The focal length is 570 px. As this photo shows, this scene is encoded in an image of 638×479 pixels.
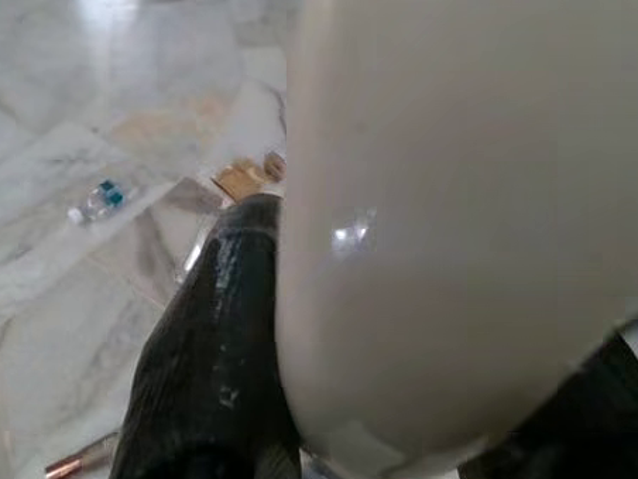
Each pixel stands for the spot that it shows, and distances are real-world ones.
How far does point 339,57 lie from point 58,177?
1117 millimetres

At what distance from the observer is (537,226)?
6.2 cm

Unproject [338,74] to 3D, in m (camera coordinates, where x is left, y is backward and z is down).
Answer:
(-0.002, -0.061, -0.018)

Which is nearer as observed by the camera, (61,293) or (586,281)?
(586,281)

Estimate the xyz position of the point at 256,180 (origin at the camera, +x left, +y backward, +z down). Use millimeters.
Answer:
(118, -1066, -111)

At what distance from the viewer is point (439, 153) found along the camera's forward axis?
60 millimetres

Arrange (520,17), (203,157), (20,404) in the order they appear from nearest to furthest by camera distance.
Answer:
(520,17) → (20,404) → (203,157)

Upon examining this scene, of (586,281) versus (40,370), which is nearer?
(586,281)

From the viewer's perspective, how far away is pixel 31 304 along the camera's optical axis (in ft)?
2.92

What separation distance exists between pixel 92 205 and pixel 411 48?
1.04m

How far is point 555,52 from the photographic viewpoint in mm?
57

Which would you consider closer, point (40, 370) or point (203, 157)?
point (40, 370)

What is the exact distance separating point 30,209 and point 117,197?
162mm

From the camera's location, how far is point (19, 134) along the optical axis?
1119mm

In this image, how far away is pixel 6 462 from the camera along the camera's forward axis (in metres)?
0.75

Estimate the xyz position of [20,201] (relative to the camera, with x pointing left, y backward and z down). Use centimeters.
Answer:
(54.5, -101.3, -6.9)

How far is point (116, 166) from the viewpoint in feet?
3.57

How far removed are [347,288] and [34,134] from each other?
1.23 metres

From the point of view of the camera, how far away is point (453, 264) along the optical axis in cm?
6.4

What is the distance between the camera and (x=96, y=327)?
0.88 meters

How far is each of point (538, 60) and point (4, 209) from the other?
1108 millimetres

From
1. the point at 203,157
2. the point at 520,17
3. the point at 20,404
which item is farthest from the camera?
the point at 203,157
